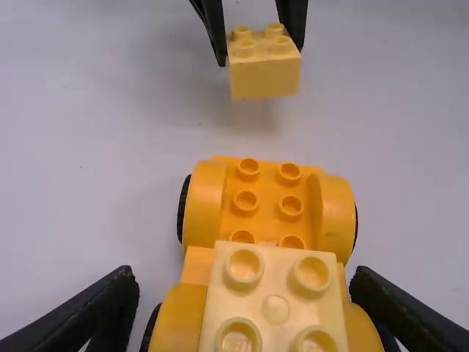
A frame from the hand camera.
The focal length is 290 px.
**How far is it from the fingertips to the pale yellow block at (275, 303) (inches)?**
1.2

